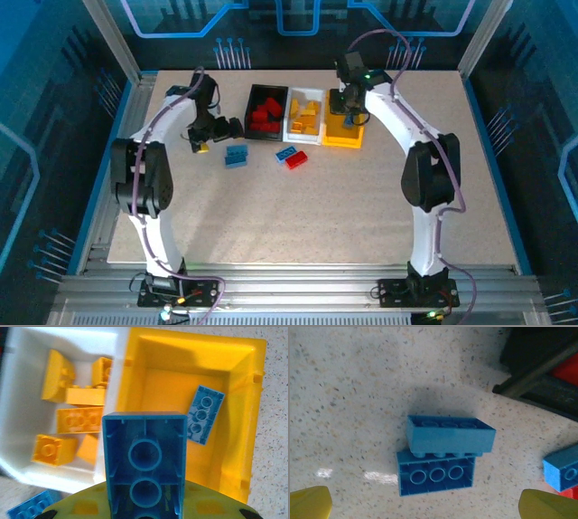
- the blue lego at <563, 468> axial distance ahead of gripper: 7.9 centimeters
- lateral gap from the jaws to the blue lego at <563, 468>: 13.3 centimeters right
